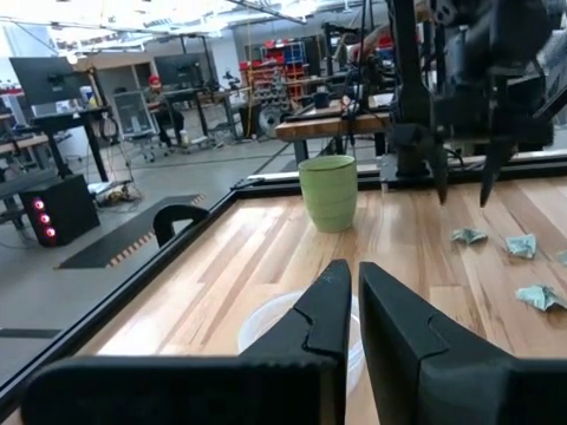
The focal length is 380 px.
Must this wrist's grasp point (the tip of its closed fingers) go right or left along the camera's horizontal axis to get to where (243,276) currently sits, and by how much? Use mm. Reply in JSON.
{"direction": "left", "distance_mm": 72}

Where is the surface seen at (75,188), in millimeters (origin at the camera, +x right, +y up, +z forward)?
(-1735, 203, 3388)

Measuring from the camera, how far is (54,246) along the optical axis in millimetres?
3248

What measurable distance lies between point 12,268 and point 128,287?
10.047 feet

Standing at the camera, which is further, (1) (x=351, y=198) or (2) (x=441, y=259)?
(1) (x=351, y=198)

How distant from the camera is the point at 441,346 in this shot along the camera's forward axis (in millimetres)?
58

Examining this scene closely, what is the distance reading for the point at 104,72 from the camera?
4.750 m

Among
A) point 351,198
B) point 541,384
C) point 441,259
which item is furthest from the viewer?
point 351,198

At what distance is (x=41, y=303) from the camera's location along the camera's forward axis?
2.395 m

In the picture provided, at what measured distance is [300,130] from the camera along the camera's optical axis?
1531 mm

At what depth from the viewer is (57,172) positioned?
12.230 feet

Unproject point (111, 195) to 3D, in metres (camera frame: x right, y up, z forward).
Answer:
(-1.641, 0.165, 3.862)

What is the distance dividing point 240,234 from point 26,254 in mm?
3216

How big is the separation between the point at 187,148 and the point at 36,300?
3108mm

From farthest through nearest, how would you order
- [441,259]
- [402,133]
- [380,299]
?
[402,133] → [441,259] → [380,299]

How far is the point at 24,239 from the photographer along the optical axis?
3.577 metres

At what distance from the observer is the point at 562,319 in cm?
32.1

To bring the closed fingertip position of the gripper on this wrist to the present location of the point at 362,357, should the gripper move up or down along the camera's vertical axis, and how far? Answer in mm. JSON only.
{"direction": "down", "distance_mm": 107}

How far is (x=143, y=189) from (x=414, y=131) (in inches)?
148.43

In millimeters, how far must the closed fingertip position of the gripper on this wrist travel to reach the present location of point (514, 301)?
330

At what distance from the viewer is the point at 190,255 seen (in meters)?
0.602

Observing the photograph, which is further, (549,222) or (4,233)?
(4,233)

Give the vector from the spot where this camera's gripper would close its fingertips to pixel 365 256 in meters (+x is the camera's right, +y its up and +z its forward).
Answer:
(0.087, -0.038, 0.387)

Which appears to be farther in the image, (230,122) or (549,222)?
(230,122)

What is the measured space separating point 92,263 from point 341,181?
265.0 cm

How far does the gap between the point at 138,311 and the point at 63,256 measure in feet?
9.669

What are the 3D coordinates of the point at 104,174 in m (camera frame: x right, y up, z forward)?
(-1.757, 0.380, 3.978)
